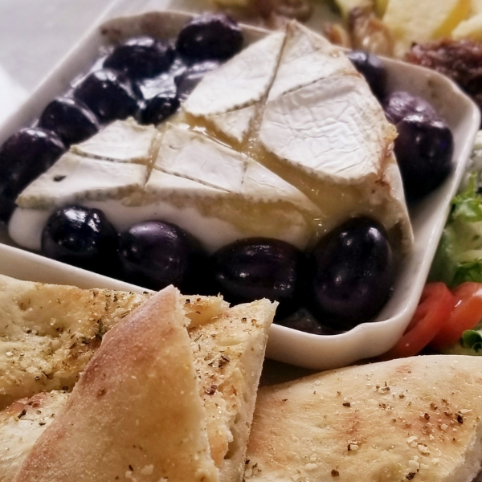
Along its longest axis, the baked brie wedge at [243, 157] measures 9.0 cm.
A gripper closing on the dark purple grape at [351, 274] needs an opening of about 1.8 cm.
The image puts the dark purple grape at [351, 274] at a depth of 18.8 cm.
The distance between the lens and the baked brie wedge at [243, 157] is 20.3 cm.
